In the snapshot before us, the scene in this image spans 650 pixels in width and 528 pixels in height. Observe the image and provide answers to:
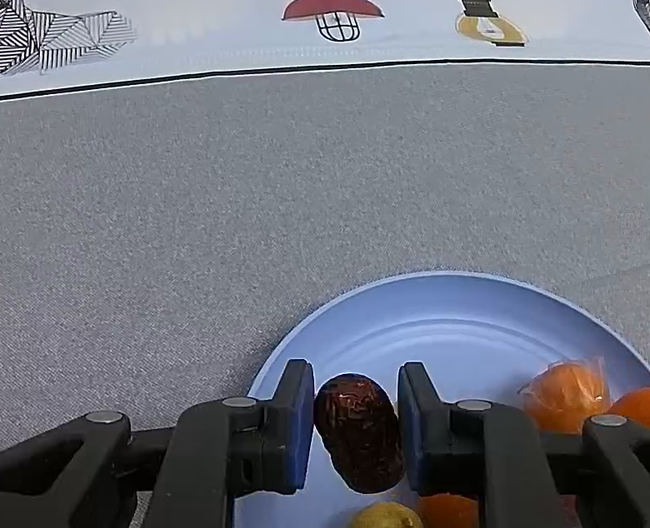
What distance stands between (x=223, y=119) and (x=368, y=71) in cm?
11.8

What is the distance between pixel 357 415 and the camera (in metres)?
0.141

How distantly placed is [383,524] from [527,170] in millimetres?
260

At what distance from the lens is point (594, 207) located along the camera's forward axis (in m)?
0.369

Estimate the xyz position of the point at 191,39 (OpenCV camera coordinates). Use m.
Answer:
(-0.098, -0.160, 0.416)

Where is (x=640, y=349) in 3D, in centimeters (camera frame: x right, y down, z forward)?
(17.1, 4.9, 30.4)

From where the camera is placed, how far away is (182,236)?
0.310 m

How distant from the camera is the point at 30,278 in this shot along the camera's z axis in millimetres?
278

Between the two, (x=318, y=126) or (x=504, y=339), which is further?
(x=318, y=126)

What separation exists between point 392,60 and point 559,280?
0.697ft

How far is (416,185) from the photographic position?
0.359 metres

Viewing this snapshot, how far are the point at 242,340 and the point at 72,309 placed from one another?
0.267ft

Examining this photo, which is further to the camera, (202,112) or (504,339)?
(202,112)

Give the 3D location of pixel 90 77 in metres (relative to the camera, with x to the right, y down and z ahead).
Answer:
(-0.158, -0.122, 0.378)

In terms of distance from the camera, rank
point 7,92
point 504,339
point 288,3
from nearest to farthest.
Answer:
point 504,339, point 7,92, point 288,3

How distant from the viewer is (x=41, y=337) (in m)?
0.259

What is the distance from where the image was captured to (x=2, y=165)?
0.319 m

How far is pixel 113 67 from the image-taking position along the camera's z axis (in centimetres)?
38.7

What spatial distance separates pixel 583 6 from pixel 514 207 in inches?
12.46

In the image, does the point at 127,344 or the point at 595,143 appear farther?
the point at 595,143

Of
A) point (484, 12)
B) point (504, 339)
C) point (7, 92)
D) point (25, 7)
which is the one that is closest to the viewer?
point (504, 339)

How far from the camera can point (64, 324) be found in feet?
0.872

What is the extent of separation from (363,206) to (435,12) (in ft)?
0.782
